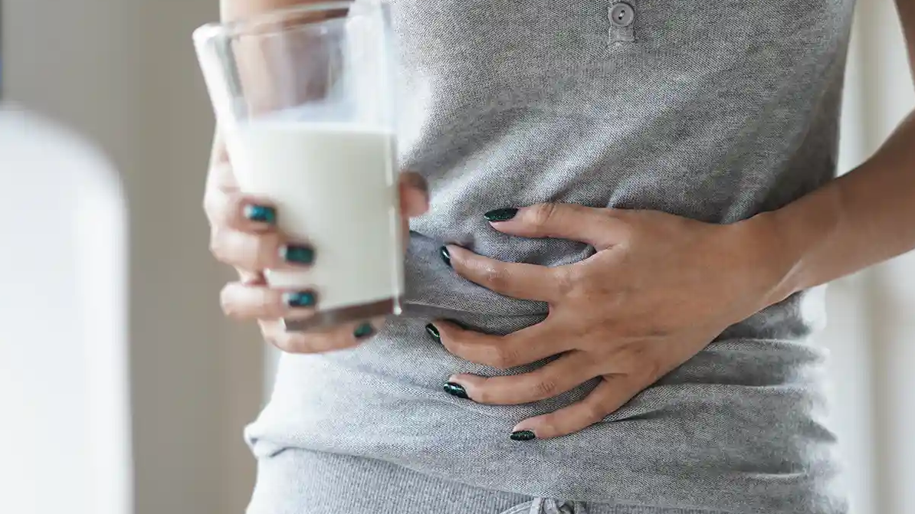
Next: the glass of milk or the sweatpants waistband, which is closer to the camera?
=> glass of milk
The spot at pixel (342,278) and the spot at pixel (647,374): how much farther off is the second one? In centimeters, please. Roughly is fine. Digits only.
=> 17
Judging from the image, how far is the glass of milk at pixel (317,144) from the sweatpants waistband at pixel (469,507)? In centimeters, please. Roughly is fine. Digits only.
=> 25
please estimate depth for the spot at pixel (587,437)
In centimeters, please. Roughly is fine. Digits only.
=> 102
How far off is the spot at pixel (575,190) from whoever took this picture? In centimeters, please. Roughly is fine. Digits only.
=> 105
